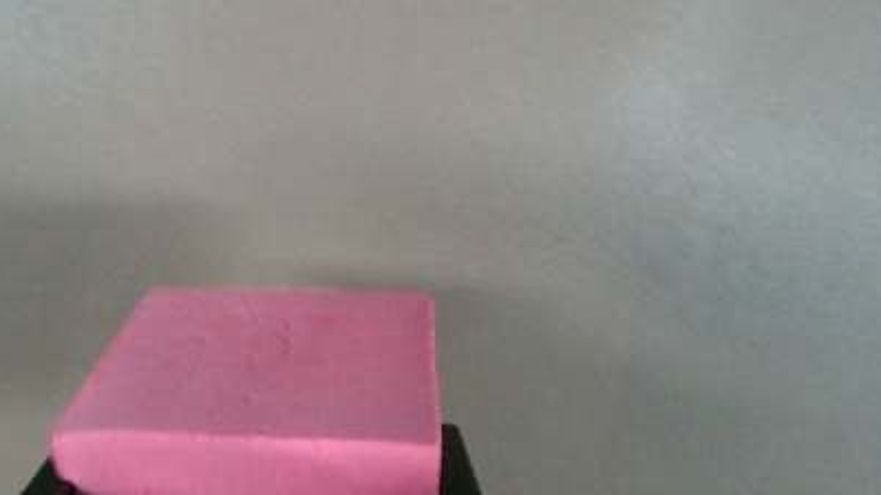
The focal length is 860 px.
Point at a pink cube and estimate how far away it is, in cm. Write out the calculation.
Pixel: (246, 447)
Endpoints: (78, 489), (436, 489)
Size in pixels = 436 - 78 = 358 px
True size ≈ 5.5 cm
Distance from the camera = focal length × true size / size in pixels = 860 × 5.5 / 358 = 13.2 cm
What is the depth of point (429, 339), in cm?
16.2
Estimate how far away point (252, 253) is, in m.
0.27
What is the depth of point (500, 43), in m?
0.27
